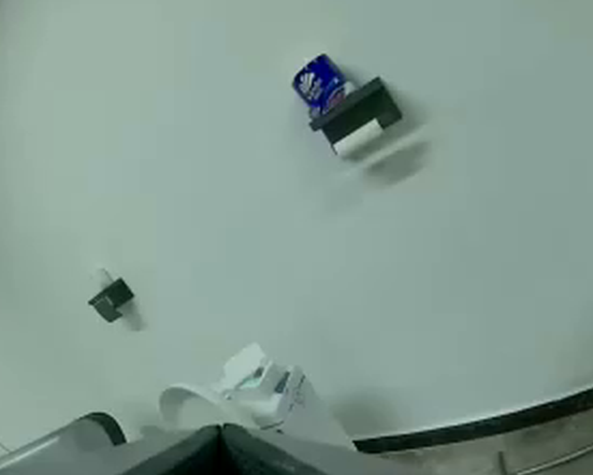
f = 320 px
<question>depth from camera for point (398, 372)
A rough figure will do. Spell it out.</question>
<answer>ninety-seven centimetres</answer>
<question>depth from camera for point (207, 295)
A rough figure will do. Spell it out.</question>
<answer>one hundred seven centimetres</answer>
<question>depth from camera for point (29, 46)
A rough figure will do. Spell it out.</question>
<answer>eighty-eight centimetres</answer>
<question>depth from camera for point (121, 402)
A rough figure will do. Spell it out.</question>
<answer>one hundred sixty-four centimetres</answer>
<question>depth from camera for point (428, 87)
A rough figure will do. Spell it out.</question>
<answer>sixty-seven centimetres</answer>
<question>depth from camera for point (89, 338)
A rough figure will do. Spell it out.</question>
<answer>one hundred forty-six centimetres</answer>
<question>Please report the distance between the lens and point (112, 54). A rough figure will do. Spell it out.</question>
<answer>eighty-two centimetres</answer>
